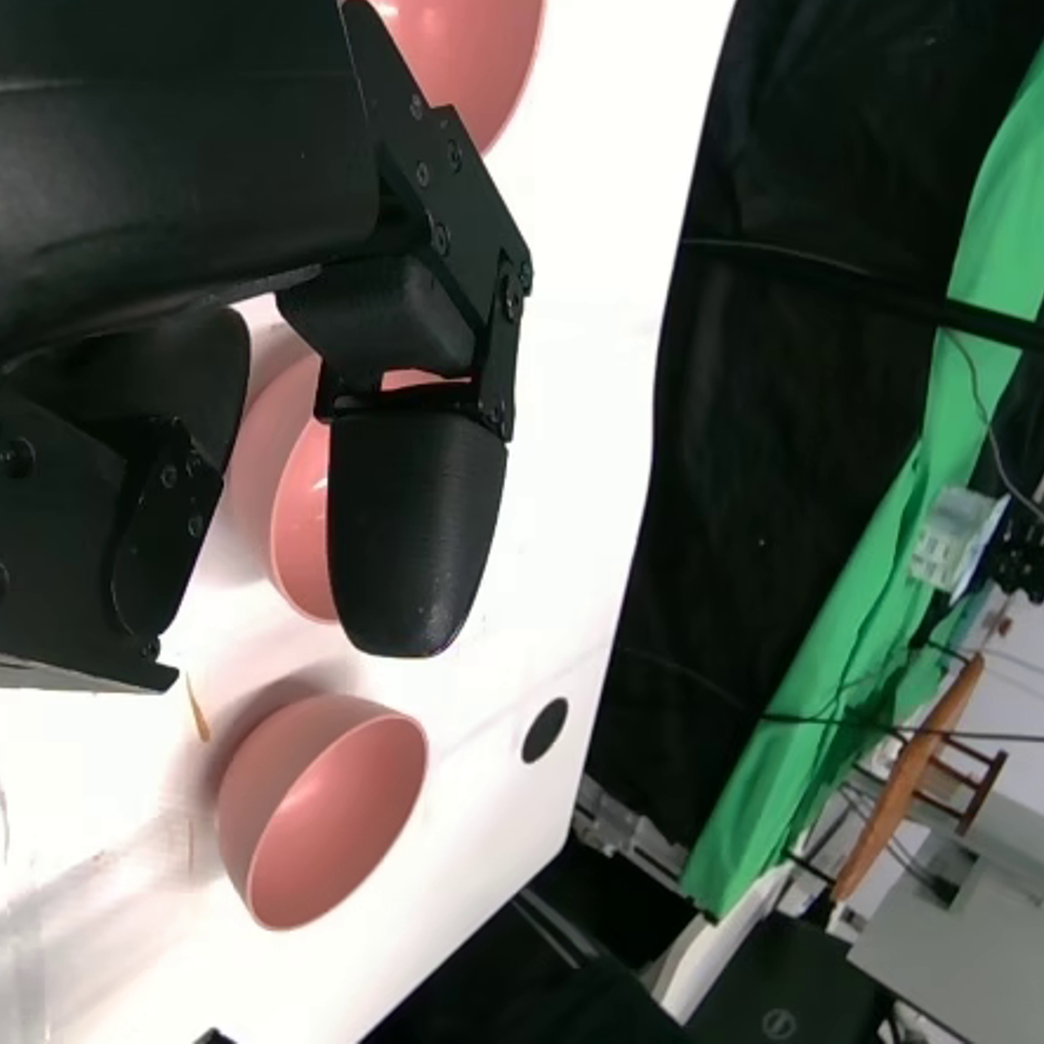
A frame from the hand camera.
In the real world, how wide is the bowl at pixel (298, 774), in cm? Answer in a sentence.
In reality, the bowl at pixel (298, 774) is 11.3 cm wide.
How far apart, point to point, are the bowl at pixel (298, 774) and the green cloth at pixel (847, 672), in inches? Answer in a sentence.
Taking depth into account, the bowl at pixel (298, 774) and the green cloth at pixel (847, 672) are 30.4 in apart.
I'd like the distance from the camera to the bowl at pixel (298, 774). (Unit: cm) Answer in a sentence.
In this image, the depth of the bowl at pixel (298, 774) is roughly 40.8 cm.
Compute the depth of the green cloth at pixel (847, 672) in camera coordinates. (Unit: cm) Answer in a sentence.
The green cloth at pixel (847, 672) lies at roughly 97.7 cm from the camera.
